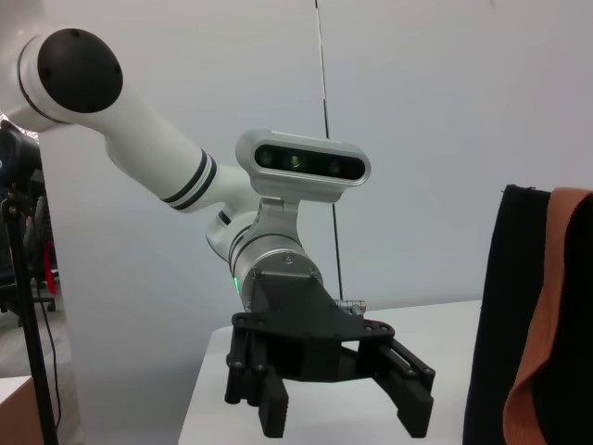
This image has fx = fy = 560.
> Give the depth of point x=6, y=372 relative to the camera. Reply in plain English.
The z-distance from the camera to point x=6, y=372 is 95.2 inches.
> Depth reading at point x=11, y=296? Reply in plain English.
From the lens, point x=11, y=296 is about 106.0 inches away.
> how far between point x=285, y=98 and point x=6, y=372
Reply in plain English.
A straight line from point x=285, y=98 to point x=6, y=372 would be 87.5 inches long.
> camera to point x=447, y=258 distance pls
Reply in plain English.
From where the picture was taken, point x=447, y=258 is about 32.0 inches away.
